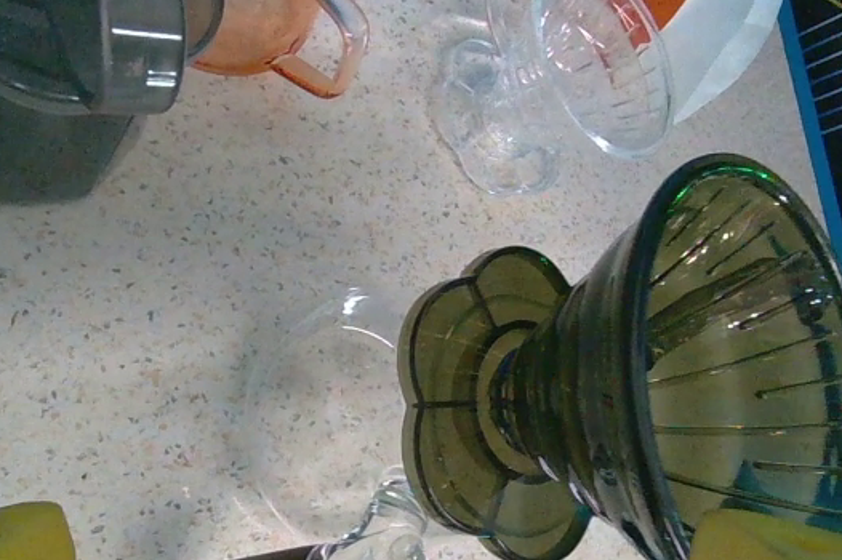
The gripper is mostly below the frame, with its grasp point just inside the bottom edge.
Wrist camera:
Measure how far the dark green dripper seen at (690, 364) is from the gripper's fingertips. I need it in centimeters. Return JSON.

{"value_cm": 13.0}

